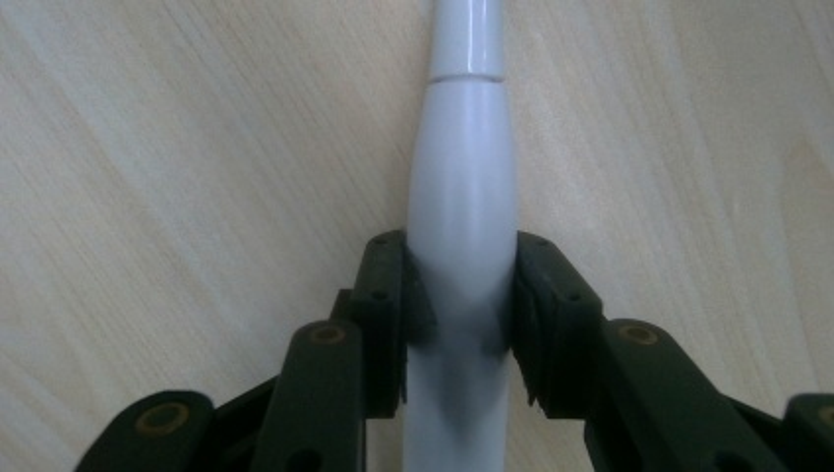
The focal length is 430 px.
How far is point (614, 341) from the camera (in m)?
0.067
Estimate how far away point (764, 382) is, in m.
0.123
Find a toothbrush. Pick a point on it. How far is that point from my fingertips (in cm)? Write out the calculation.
Where the fingertips would meet: pixel (450, 260), depth ≈ 11.2 cm
Toothbrush: pixel (461, 225), depth ≈ 8.1 cm
Ahead = object depth − fingertip depth = 8.1 − 11.2 = -3.1 cm
Right of the fingertips ≈ 0.0 cm
Down from the fingertips ≈ -0.9 cm
Total distance = √(ahead² + right² + down²) = √((-3.1)² + 0.0² + (-0.9)²) = 3.2 cm
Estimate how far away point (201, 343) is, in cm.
11.7
